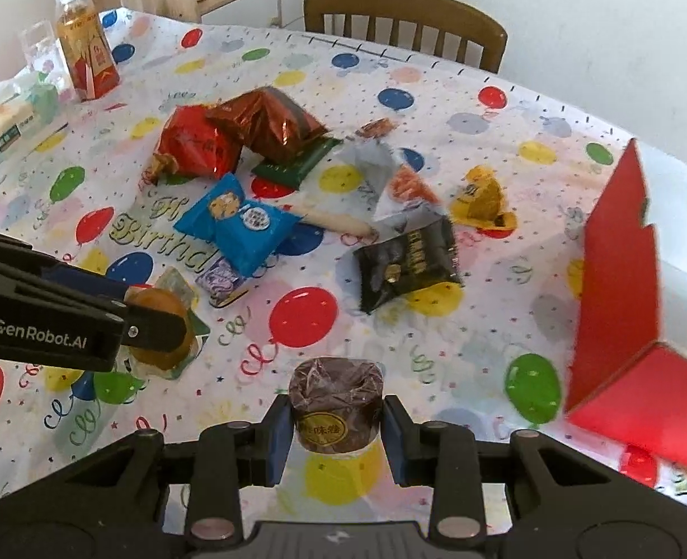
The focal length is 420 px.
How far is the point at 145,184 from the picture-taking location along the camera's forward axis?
36.4cm

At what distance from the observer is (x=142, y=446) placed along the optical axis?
2.97 inches

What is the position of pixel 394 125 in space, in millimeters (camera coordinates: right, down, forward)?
(52, -159, 408)

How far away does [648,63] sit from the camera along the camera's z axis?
78.5cm

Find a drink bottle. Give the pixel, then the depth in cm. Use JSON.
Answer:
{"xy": [84, 50], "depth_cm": 43.5}

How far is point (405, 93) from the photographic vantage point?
0.469 meters

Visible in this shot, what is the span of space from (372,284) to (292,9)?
96.4 cm

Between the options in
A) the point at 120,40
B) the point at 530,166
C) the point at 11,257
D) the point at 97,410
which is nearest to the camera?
the point at 11,257

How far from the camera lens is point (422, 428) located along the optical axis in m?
0.097

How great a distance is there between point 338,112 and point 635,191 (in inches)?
12.29

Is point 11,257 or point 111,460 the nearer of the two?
point 111,460

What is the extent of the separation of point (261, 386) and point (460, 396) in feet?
0.405

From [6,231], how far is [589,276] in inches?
21.62

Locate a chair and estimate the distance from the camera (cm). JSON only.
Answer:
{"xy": [403, 24], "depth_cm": 78.5}

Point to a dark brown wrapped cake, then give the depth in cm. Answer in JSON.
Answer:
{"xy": [335, 408], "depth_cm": 12.5}

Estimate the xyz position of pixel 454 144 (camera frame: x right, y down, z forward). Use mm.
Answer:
(113, -139, 404)

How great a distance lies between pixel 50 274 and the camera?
0.560 ft

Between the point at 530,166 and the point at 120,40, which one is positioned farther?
the point at 120,40

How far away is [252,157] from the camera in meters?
0.385

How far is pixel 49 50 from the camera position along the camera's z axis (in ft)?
1.433
